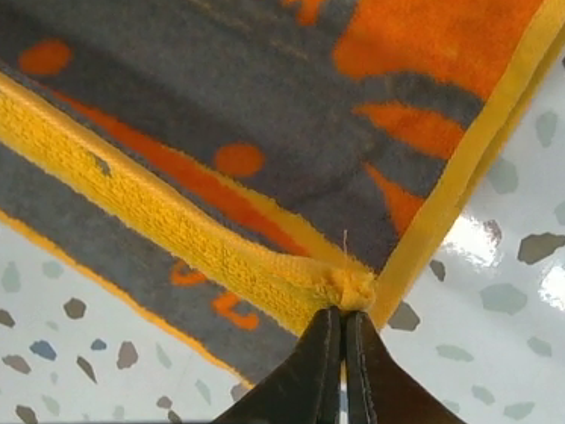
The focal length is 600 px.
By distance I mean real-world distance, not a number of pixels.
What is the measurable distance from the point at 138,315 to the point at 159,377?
3.8cm

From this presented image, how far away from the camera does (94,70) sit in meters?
0.277

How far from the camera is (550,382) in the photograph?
24.6 cm

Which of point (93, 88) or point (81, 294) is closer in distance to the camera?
point (93, 88)

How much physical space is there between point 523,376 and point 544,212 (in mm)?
76

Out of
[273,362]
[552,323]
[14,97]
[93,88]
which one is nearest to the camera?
[14,97]

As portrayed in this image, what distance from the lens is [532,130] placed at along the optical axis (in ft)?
0.736

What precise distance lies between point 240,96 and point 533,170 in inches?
4.92

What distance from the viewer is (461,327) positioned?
0.257 metres

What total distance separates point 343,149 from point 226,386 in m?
0.149

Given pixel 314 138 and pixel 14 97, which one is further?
pixel 314 138

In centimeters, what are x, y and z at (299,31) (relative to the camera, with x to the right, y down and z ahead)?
(0.7, -7.3, 24.7)

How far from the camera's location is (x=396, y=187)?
24.0cm

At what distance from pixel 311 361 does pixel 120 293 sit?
0.796ft

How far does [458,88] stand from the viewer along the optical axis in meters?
0.225

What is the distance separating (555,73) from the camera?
216 millimetres

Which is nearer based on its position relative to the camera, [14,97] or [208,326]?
[14,97]

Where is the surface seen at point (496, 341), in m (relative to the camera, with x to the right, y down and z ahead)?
(0.094, 0.057, 0.252)

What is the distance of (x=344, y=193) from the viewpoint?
24.8 centimetres

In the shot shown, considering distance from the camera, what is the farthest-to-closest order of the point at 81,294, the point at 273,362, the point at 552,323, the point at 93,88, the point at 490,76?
the point at 81,294
the point at 273,362
the point at 93,88
the point at 552,323
the point at 490,76

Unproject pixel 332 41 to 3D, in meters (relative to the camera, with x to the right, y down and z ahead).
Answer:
(0.020, -0.068, 0.242)

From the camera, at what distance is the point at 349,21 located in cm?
23.7

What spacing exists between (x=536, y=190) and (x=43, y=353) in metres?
0.295
